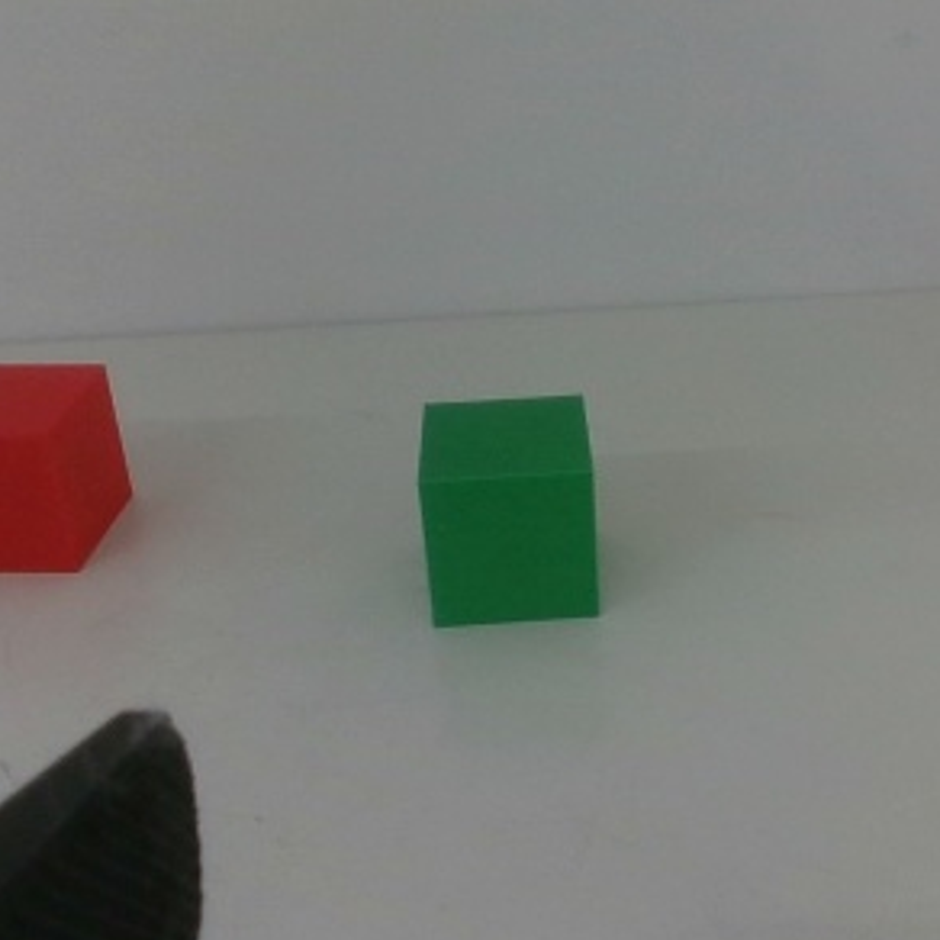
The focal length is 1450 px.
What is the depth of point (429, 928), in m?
0.336
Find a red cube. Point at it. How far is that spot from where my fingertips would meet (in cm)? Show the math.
Where the fingertips would meet: at (645, 806), depth ≈ 11.9 cm
Red cube: at (11, 468), depth ≈ 46.3 cm
Ahead = object depth - fingertip depth = 46.3 - 11.9 = 34.4 cm
Right of the fingertips ≈ -18.2 cm
Down from the fingertips ≈ -1.6 cm
Straight-line distance = √(ahead² + right² + down²) = √(34.4² + (-18.2)² + (-1.6)²) = 39.0 cm
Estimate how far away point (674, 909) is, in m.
0.339
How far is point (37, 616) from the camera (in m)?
0.459
